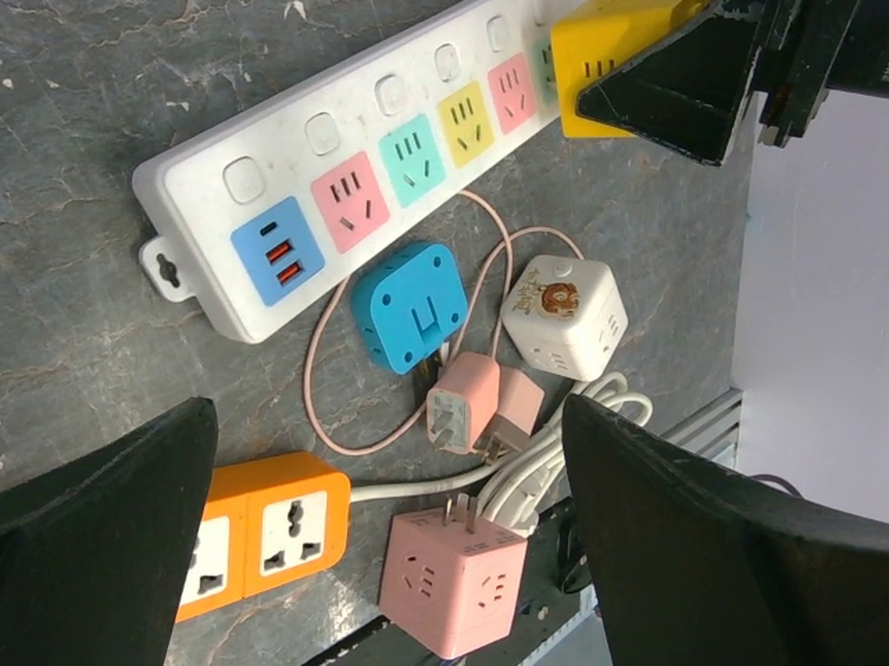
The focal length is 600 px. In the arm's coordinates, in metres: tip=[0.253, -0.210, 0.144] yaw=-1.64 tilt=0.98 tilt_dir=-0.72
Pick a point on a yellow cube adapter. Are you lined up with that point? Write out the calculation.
Yellow cube adapter: pixel (611, 28)
Going straight down, the gripper lands at: (171, 341)
Error right in the image ≈ 0.181 m
Error up in the image ≈ 0.138 m
Image right, in the arm's axes = (cos(yaw), sin(yaw)) = (cos(-1.64), sin(-1.64)) = (-0.069, -0.998)
Image up, in the arm's axes = (-sin(yaw), cos(yaw)) = (0.998, -0.069)
Move = error right × image right + error up × image up = 0.181 × (-0.069, -0.998) + 0.138 × (0.998, -0.069) = (0.125, -0.190) m
Goal = tip + move = (0.253, -0.210) + (0.125, -0.190) = (0.378, -0.400) m
Distance to move = √(0.125² + (-0.190)²) = 0.227 m
Lined up (within 0.02 m)? 0.227 ≥ 0.02, so no
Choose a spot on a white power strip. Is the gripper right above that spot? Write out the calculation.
White power strip: pixel (288, 193)
Going straight down, the gripper lands at: (171, 341)
Error right in the image ≈ 0.038 m
Error up in the image ≈ 0.060 m
Image right, in the arm's axes = (cos(yaw), sin(yaw)) = (cos(-1.64), sin(-1.64)) = (-0.069, -0.998)
Image up, in the arm's axes = (-sin(yaw), cos(yaw)) = (0.998, -0.069)
Move = error right × image right + error up × image up = 0.038 × (-0.069, -0.998) + 0.060 × (0.998, -0.069) = (0.057, -0.042) m
Goal = tip + move = (0.253, -0.210) + (0.057, -0.042) = (0.310, -0.252) m
Distance to move = √(0.057² + (-0.042)²) = 0.071 m
Lined up (within 0.02 m)? 0.071 ≥ 0.02, so no
